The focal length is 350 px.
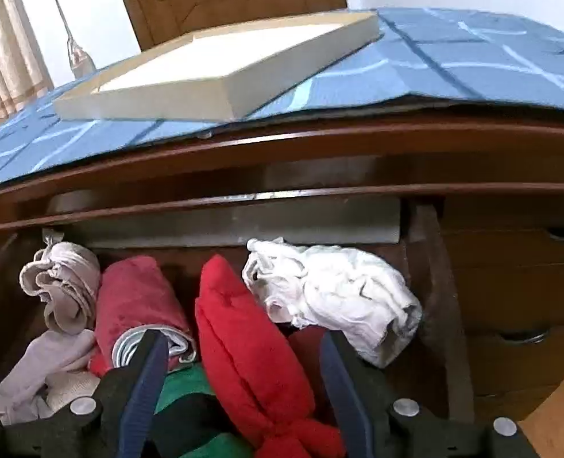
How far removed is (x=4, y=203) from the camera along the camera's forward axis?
0.267 m

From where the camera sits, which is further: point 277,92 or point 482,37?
point 482,37

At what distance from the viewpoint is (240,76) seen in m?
0.193

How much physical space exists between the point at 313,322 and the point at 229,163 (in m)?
0.111

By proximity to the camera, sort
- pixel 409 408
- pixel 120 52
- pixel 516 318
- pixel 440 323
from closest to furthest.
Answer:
1. pixel 409 408
2. pixel 440 323
3. pixel 516 318
4. pixel 120 52

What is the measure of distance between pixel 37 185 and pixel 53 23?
4.658 ft

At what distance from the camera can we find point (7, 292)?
277 millimetres

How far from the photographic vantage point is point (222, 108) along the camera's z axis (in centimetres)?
20.0

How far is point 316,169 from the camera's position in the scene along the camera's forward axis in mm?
221

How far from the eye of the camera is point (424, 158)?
200 mm

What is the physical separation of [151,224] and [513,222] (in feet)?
1.097

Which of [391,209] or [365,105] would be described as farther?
[391,209]

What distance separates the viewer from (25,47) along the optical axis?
41.47 inches

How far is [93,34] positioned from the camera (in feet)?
3.867

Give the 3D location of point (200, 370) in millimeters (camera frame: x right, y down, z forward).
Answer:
(-46, 83, 191)

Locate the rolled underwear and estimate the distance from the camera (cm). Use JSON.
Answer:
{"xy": [254, 368], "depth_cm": 16.6}

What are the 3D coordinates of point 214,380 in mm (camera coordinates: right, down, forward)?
(-34, 79, 170)

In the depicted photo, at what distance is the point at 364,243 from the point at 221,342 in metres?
0.161
